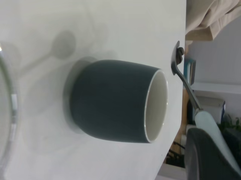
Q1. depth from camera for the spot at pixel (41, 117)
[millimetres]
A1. 227 mm.

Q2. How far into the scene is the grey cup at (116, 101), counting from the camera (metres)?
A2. 0.231 m.

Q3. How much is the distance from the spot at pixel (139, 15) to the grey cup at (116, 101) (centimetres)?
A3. 23.5 cm.

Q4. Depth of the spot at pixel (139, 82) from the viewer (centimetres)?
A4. 22.9 cm.

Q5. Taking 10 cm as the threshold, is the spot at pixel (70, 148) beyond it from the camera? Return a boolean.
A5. True

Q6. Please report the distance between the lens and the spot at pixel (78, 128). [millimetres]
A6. 284 mm.

